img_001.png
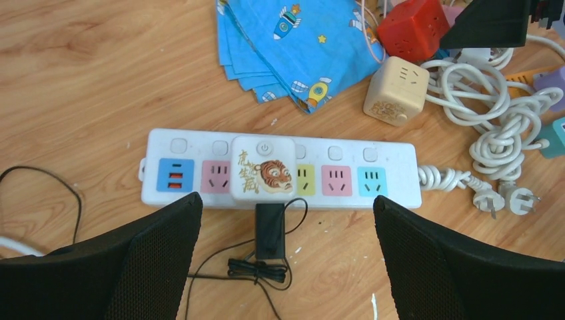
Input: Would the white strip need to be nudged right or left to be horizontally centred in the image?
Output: right
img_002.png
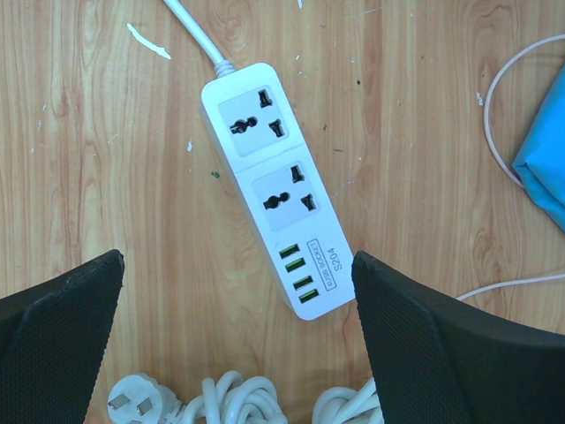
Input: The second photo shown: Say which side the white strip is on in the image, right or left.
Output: left
